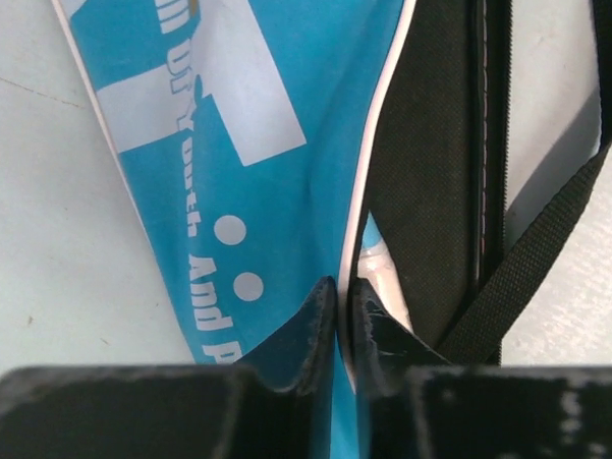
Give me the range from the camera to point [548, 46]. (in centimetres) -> 16.1 centimetres
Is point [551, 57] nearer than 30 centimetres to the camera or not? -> Yep
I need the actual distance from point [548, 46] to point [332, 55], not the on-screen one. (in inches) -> 3.3 inches
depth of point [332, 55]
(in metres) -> 0.162 metres
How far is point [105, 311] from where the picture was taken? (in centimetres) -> 24.1 centimetres
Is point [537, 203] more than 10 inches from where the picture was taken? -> Nope
